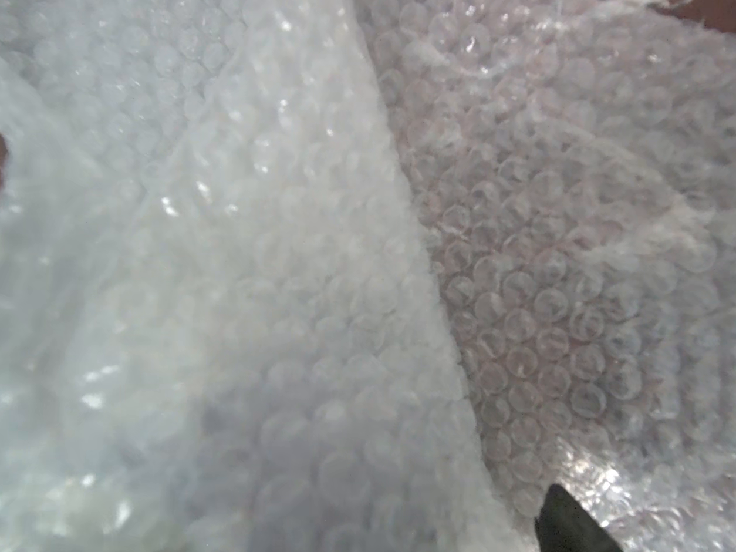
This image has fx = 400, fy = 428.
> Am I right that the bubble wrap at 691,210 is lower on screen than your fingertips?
No
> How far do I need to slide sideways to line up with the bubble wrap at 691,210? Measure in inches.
3.1 in right
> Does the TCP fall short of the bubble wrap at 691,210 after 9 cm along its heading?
No
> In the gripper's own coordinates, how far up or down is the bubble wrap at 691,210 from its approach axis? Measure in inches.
2.2 in up
